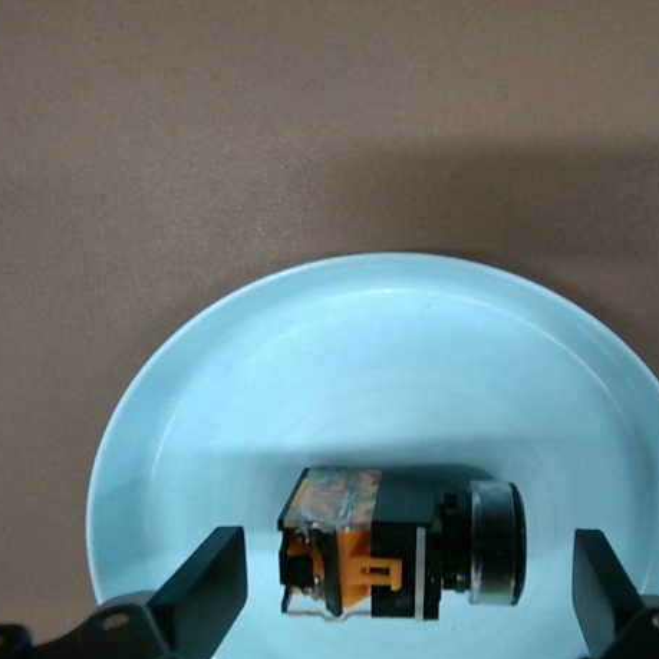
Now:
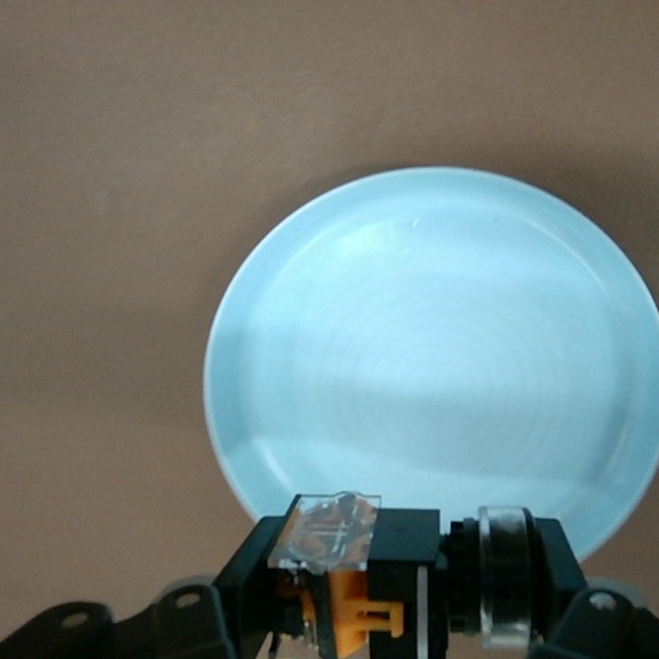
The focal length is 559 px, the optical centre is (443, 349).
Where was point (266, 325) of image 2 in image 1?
[170, 485]
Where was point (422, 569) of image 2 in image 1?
moved
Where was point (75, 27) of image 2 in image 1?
out of view
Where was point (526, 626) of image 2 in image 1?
moved
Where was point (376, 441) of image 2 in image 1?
hidden
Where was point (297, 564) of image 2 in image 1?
moved
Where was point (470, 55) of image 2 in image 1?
[358, 105]
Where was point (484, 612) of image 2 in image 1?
moved
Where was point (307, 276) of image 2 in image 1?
[209, 415]
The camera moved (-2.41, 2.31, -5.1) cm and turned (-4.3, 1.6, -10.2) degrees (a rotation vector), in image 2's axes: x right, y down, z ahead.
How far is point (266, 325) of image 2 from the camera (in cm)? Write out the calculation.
Same point in image 1: (170, 485)
Lens distortion: small
Without the rotation = (170, 485) rotated by (4.3, -1.6, 10.2) degrees = (138, 391)
Shift in x = 138 - 266 = -128 px
Pixels from centre = 138 - 443 = -305 px
Depth = (focal length * move right - pixels from centre * move ahead) / shift = (559 * (-2.41) - (-305) * (-5.1)) / (-128) = (-1347.19 - 1555.5) / (-128) = -2902.69 / (-128) = 22.7 cm
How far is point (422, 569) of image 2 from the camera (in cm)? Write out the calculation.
Same point in image 1: it moved, so can't triangulate
Depth by eye ≈ 12.8 cm
